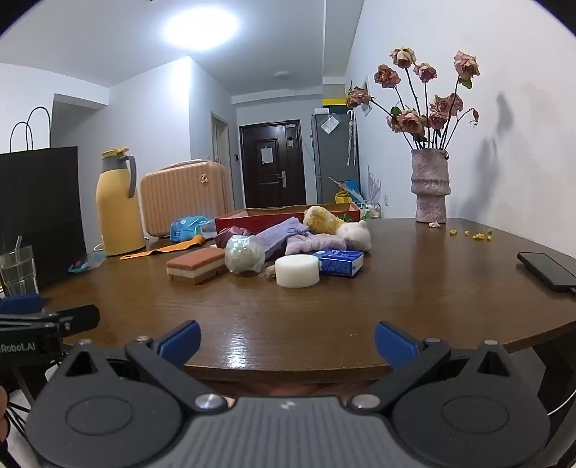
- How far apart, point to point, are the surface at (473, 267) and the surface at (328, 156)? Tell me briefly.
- Looks like 3.08 m.
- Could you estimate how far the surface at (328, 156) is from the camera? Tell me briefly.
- Close to 3.14 m.
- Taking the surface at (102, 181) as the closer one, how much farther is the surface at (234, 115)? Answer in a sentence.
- The surface at (234, 115) is 3.89 m farther back.
